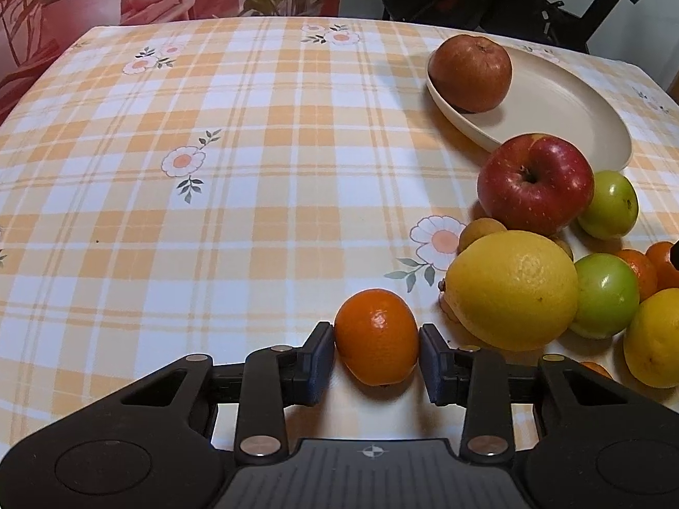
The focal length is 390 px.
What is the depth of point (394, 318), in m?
0.143
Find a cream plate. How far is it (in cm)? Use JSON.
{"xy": [563, 108], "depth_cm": 33.4}
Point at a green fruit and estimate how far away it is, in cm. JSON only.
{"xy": [607, 294], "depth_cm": 16.5}
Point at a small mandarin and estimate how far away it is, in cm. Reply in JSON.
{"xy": [377, 336], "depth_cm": 13.9}
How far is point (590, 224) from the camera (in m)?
0.223
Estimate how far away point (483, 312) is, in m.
0.156
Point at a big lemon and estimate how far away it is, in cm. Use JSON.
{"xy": [511, 289], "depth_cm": 14.9}
